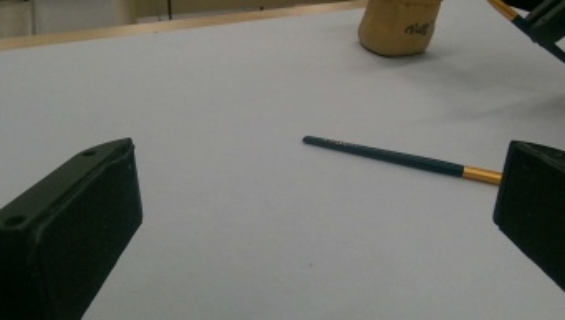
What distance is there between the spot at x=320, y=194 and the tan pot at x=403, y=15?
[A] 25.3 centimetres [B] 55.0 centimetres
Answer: A
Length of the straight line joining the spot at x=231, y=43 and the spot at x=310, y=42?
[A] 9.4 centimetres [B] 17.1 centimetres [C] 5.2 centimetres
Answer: A
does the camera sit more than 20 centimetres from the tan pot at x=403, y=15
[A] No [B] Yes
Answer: B
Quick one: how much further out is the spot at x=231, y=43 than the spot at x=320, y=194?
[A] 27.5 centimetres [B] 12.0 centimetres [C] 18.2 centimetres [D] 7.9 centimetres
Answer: C
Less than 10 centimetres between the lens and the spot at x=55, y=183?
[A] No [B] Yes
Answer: B
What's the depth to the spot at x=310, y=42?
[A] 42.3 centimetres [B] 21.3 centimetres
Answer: A
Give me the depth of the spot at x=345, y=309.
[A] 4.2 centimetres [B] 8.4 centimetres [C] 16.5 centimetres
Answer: C
